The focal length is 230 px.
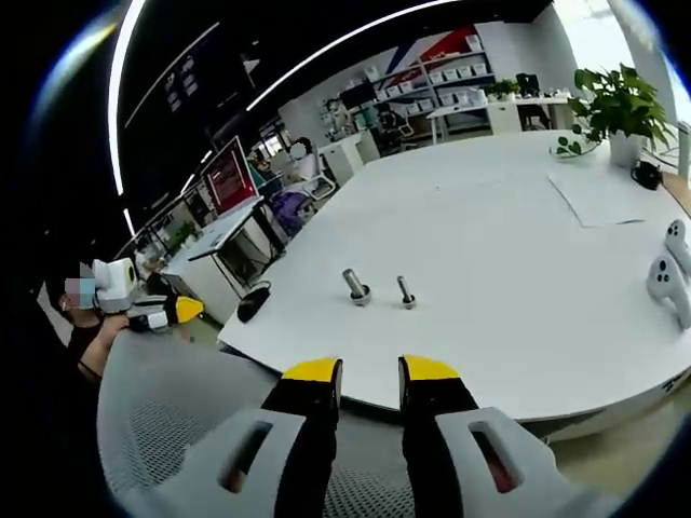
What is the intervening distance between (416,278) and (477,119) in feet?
16.07

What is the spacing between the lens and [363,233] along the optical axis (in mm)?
596

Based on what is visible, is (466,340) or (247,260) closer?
(466,340)

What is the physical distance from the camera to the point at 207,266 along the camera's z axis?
1.92m

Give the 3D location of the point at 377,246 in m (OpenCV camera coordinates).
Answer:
(0.041, -0.028, 0.521)

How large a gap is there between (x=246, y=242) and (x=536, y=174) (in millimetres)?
2917

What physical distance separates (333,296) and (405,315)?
165mm

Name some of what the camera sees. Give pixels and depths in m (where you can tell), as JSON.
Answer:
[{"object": "leafy potted plant", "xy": [617, 108]}, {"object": "slimmer threaded stud", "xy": [405, 291], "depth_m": 0.340}]

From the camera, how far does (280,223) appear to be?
2.35m

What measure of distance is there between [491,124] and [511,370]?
2.97 m

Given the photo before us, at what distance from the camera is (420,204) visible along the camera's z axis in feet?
1.96

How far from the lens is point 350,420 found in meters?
0.24

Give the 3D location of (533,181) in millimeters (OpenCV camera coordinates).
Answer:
(465, -205, 452)

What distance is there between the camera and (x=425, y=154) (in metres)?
0.97

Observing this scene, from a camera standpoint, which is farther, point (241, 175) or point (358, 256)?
point (241, 175)

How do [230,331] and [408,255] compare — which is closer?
[408,255]

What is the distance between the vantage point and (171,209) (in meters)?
4.04

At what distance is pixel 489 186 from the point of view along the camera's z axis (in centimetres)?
52.5
